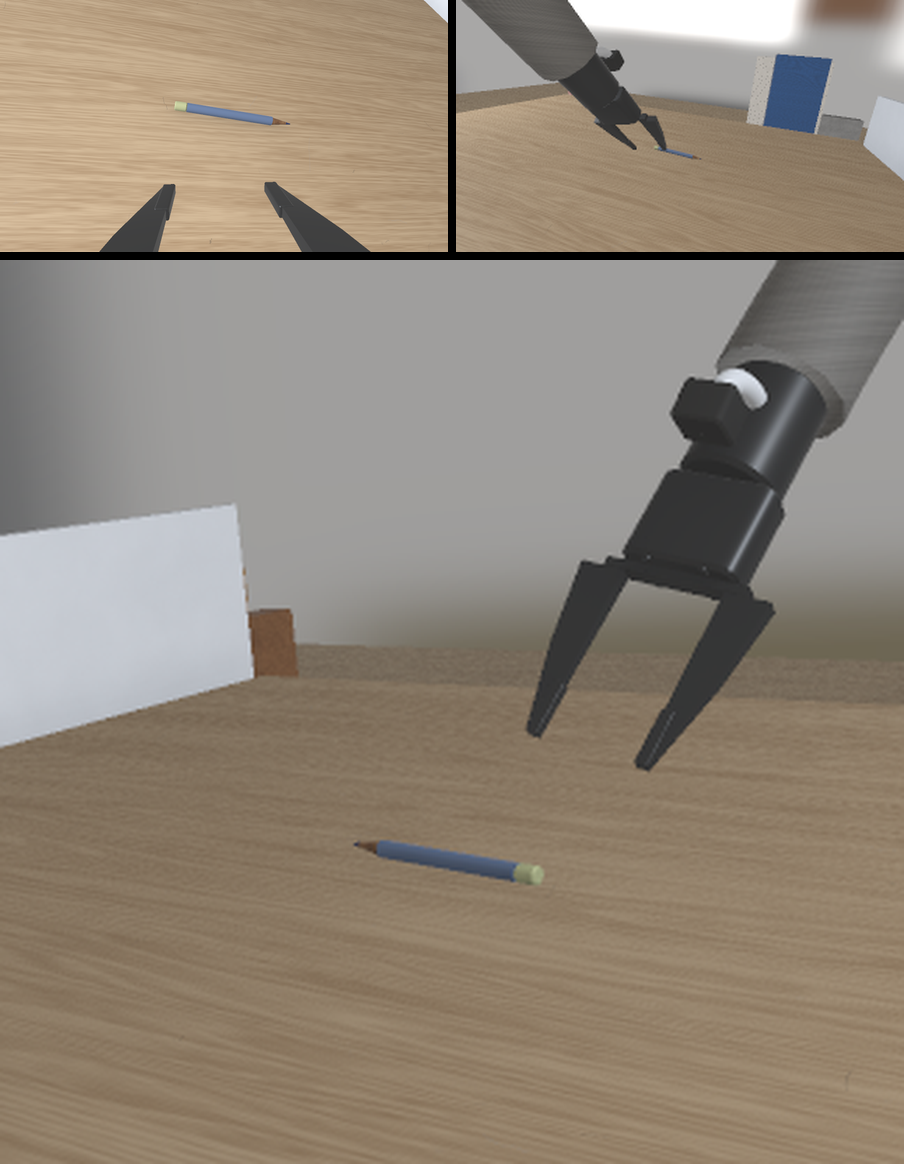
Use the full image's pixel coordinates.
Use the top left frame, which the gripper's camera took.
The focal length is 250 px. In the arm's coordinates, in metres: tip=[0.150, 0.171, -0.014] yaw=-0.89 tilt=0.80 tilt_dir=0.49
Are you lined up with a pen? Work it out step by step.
Pen: pixel (227, 114)
Going straight down, the gripper lands at: (207, 207)
Gap right in the picture ≈ 0.020 m
Gap up in the picture ≈ 0.088 m
Picture right, in the arm's axes = (cos(yaw), sin(yaw)) = (cos(-0.89), sin(-0.89)) = (0.629, -0.777)
Picture up, in the arm's axes = (-sin(yaw), cos(yaw)) = (0.777, 0.629)
Move = gap right × picture right + gap up × picture up = 0.020 × (0.629, -0.777) + 0.088 × (0.777, 0.629) = (0.081, 0.040) m
New position = tip + move = (0.150, 0.171) + (0.081, 0.040) = (0.231, 0.211) m
Distance to move = √(0.081² + 0.040²) = 0.090 m
Lined up (within 0.02 m)? 0.090 ≥ 0.02, so no
